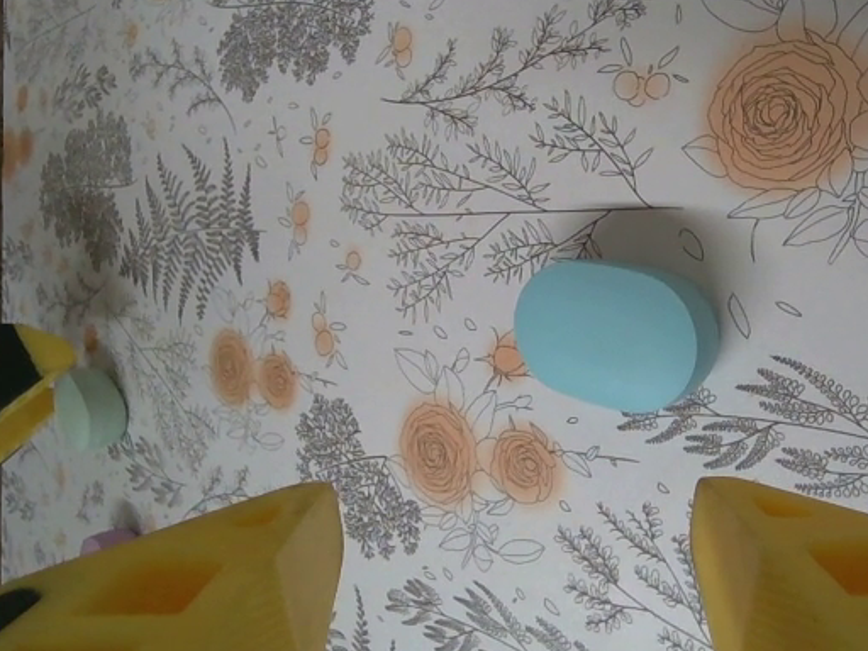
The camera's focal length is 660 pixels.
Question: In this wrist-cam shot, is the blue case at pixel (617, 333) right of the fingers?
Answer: Yep.

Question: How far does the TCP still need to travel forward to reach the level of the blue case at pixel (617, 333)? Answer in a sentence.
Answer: Along the gripper's pointing direction, the blue case at pixel (617, 333) lies ahead of the fingertips by 8.8 cm.

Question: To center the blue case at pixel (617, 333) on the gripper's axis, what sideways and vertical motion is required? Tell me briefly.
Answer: It's 3.0 cm right and 2.4 cm down.

